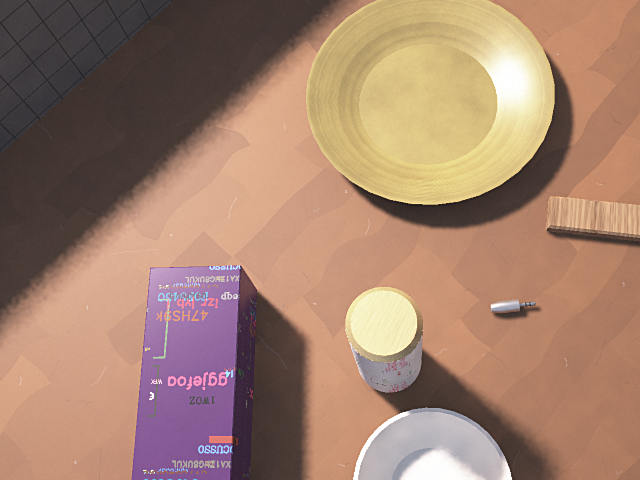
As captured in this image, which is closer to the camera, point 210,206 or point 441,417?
point 441,417

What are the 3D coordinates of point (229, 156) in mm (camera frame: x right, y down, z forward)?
(-86, -79, 735)

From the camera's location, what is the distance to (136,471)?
574 mm

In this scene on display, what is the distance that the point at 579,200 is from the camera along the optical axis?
66.9 centimetres

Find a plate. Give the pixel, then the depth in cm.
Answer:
[430, 98], 72.8 cm

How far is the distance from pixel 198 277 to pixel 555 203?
31.0 cm

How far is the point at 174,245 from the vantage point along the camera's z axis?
71.0 centimetres

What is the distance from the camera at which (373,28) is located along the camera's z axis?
0.75 metres

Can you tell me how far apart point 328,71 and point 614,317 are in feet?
1.11

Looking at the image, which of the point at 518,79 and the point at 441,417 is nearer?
the point at 441,417

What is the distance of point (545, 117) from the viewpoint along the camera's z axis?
2.255 ft

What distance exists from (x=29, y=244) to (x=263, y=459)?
300 millimetres

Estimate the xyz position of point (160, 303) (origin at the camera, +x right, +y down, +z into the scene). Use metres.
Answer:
(-0.126, 0.050, 0.617)

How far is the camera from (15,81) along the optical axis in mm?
717

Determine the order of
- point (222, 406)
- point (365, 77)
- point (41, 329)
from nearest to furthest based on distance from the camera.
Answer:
point (222, 406) → point (41, 329) → point (365, 77)

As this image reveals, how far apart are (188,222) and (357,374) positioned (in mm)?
210

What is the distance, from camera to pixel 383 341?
522 mm

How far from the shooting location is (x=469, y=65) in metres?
0.74
